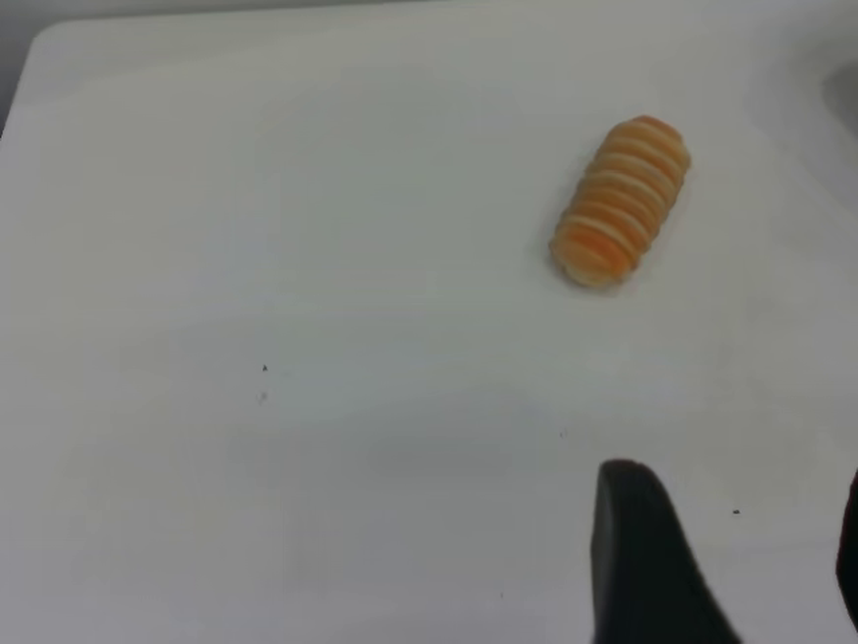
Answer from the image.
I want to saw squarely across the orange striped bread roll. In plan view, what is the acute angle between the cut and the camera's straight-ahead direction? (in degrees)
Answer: 61
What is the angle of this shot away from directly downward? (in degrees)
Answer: 32
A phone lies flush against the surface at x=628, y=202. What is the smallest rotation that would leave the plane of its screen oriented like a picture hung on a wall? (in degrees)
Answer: 79
